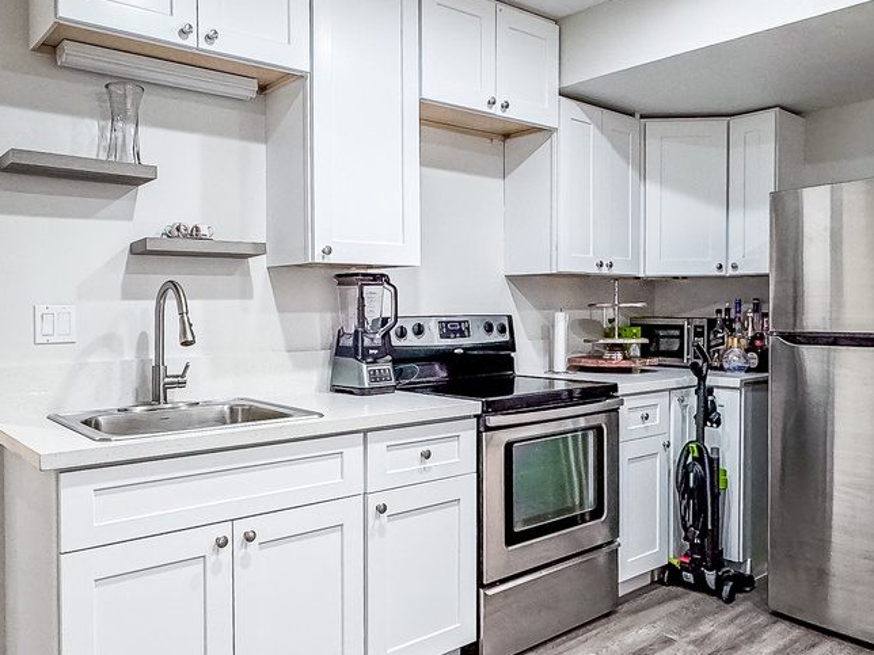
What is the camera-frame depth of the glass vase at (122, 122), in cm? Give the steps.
Edge pixels: (124, 81), (121, 163)
Actual size across the line of sight ≈ 24.1 cm
Apparent size = √((124 − 121)² + (163 − 81)²) = 82 px
Focal length ≈ 810 px
Depth = focal length × actual size ÷ apparent size = 810 × 24.1 ÷ 82 = 238.1 cm
